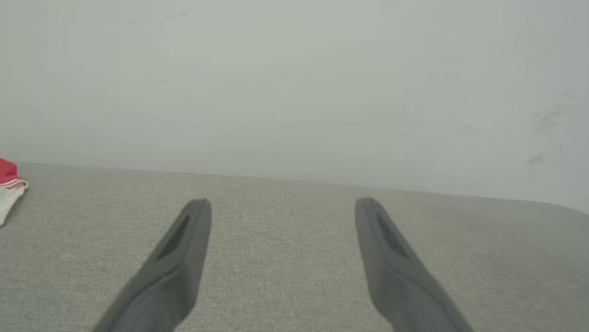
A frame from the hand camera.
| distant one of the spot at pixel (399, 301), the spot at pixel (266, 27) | The spot at pixel (266, 27) |
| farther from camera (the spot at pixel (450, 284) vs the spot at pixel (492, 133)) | The spot at pixel (492, 133) |
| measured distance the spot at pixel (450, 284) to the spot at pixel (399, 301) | 30 centimetres |
